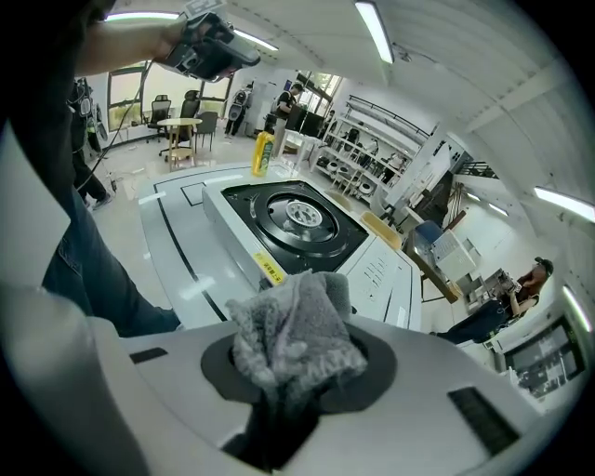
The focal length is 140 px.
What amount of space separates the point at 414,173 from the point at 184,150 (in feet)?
14.60

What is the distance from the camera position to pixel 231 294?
7.59 inches

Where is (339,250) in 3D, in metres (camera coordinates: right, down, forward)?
(0.064, 0.016, 0.219)

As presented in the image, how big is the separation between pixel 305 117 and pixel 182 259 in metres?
3.26

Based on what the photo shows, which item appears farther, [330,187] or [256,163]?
[330,187]

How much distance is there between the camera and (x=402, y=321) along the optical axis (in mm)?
266

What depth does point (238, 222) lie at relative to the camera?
184 millimetres

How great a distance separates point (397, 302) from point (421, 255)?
3.137 ft

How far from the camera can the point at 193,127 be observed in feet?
5.82

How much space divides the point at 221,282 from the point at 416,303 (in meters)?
0.50

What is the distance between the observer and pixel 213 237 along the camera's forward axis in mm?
246

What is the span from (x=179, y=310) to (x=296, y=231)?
0.693ft

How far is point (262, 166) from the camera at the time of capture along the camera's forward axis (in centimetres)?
44.5

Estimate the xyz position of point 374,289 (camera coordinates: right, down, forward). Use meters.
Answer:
(0.111, 0.073, 0.190)

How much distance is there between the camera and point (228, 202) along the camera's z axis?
0.678ft

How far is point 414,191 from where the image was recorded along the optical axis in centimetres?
470.9

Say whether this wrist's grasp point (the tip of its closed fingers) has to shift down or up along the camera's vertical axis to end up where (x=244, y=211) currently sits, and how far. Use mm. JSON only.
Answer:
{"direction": "up", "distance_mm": 98}

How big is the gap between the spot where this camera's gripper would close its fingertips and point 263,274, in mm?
61

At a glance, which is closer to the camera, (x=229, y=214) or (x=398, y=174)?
(x=229, y=214)

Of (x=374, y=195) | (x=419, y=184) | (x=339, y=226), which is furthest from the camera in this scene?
(x=419, y=184)

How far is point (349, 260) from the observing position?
0.21m

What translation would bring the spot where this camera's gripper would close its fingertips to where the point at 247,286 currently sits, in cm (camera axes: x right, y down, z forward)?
(-7.6, 2.0, 10.3)

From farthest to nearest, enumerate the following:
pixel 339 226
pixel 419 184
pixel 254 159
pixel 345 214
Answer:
1. pixel 419 184
2. pixel 254 159
3. pixel 345 214
4. pixel 339 226

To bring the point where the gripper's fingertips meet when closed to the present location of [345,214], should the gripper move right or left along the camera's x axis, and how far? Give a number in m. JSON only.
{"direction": "right", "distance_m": 0.111}

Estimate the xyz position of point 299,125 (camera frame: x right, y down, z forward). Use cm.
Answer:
(-0.5, -236.2, 239.0)

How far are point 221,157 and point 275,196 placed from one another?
9.965ft

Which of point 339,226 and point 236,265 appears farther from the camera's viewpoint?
point 339,226
